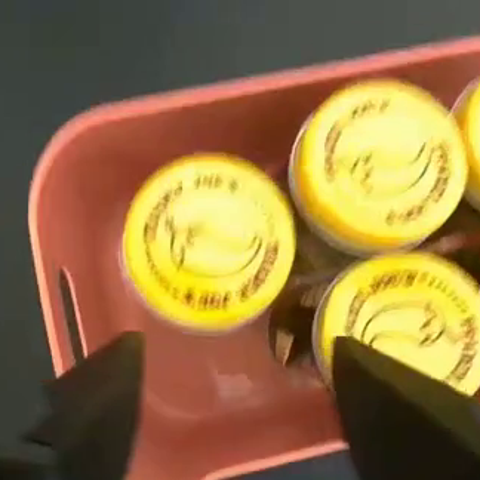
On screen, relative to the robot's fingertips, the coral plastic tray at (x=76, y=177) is higher.
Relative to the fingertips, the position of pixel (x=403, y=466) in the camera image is lower.
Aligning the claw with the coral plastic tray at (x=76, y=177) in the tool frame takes 2.2 inches left and 1.0 inches up.
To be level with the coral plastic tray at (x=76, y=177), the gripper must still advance 3.3 inches.
